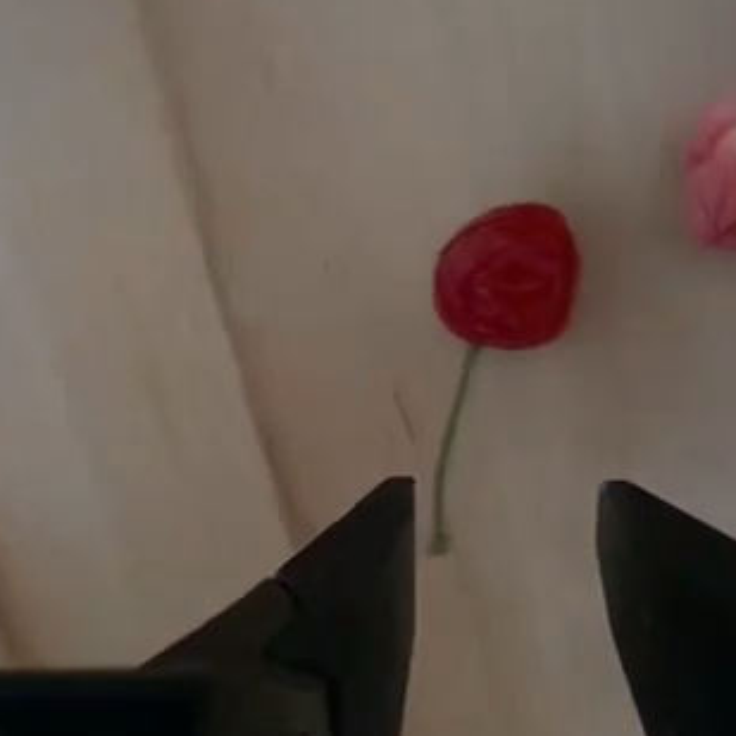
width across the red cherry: 1 inch.
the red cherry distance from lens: 5 inches.
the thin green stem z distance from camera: 6 inches.
